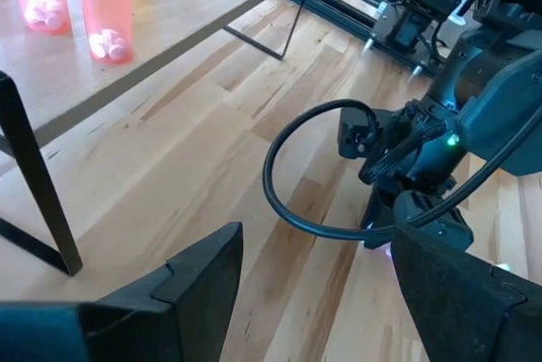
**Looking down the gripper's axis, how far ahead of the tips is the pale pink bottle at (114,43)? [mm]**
101 millimetres.

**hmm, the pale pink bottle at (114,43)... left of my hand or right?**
Left.

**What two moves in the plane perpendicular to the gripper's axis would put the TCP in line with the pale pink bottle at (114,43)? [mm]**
Left by 111 millimetres / up by 66 millimetres.

